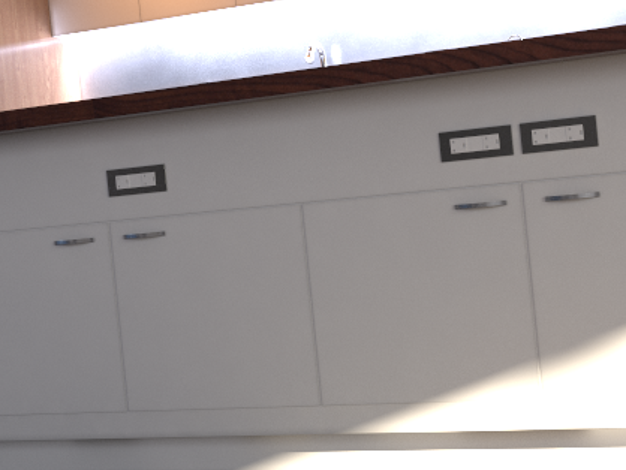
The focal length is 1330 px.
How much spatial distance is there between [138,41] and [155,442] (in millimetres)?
3421

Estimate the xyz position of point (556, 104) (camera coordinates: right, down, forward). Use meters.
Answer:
(0.53, -0.29, 2.94)

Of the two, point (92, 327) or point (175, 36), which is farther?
point (175, 36)

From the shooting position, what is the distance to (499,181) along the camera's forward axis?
9.81 feet

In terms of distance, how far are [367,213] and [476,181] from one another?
0.26 meters

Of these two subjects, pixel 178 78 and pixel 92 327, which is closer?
pixel 92 327

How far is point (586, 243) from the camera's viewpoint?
2.94 metres

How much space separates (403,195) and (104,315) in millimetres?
839

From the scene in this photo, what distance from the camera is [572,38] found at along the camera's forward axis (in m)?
2.80

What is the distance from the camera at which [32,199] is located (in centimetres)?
338

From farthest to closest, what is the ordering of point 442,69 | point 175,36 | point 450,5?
point 175,36 > point 450,5 > point 442,69

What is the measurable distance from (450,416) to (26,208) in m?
1.20

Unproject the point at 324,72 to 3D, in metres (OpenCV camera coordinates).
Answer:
(0.02, -0.37, 2.98)

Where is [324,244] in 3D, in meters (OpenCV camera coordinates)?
(0.02, 0.02, 3.13)

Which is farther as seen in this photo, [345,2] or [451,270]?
[345,2]

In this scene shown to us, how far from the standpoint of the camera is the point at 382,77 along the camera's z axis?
116 inches

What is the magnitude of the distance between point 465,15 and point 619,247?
3153 millimetres

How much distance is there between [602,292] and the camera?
2936 mm

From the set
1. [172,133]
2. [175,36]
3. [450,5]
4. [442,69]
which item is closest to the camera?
[442,69]

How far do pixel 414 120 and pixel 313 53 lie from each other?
2.86 meters

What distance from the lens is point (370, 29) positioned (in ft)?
19.9

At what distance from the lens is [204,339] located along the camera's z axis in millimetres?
3252

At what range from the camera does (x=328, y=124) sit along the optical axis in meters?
3.11
